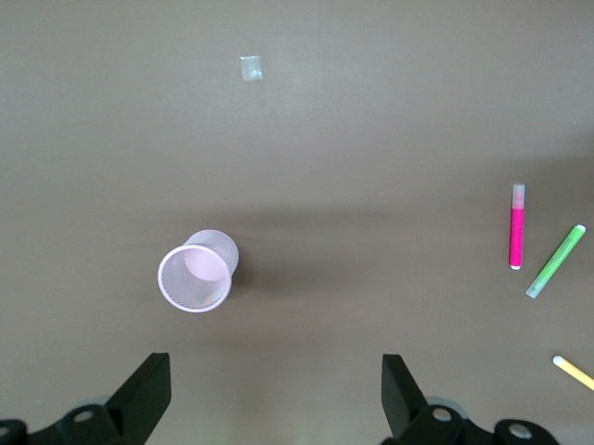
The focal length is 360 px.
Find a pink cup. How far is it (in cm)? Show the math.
Location: (194, 278)
Endpoints: (166, 298), (236, 247)
Size in the image = √((236 - 166)² + (298 - 247)²) = 87 px
Physical size ≈ 11.9 cm
Distance from the camera = focal length × physical size / size in the image = 360 × 11.9 / 87 = 49.2 cm
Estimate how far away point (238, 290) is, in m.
0.560
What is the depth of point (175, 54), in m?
0.477
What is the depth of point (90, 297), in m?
0.557
